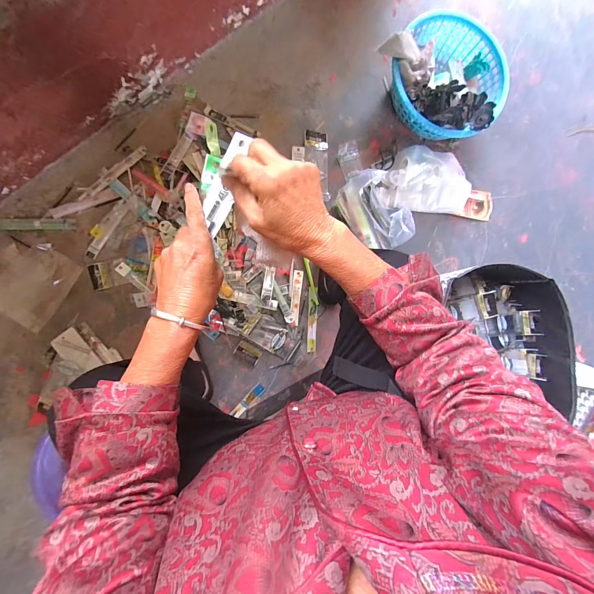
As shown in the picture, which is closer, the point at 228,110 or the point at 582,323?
the point at 228,110

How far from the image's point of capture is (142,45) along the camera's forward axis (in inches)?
25.39

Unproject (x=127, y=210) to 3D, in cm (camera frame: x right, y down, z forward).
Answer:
(-41.9, -21.6, 72.2)

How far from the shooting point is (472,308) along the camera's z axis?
29.91 inches

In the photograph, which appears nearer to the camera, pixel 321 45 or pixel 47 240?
pixel 47 240

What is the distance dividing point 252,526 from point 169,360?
156mm

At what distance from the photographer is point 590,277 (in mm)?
927

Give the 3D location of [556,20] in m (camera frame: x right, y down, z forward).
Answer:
(0.843, -0.898, 0.947)

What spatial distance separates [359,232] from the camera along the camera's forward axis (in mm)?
778

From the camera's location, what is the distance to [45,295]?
0.694m

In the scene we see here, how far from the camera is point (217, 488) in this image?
0.236m

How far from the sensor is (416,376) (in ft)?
0.967

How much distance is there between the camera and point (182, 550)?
0.189 m

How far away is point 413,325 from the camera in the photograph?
0.298m

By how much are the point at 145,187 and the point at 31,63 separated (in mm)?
273

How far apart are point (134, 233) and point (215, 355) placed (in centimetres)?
36.5

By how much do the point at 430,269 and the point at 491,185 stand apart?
0.797 meters

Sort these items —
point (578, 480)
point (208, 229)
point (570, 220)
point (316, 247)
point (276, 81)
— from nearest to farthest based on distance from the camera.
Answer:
point (578, 480)
point (316, 247)
point (208, 229)
point (276, 81)
point (570, 220)

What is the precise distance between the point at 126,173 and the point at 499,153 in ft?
3.529

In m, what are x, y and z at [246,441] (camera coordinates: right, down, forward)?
(-0.051, 0.144, 0.290)

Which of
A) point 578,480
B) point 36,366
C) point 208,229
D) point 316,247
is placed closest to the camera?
point 578,480

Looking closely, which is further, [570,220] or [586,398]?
[570,220]

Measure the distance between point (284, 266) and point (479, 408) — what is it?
0.223 metres
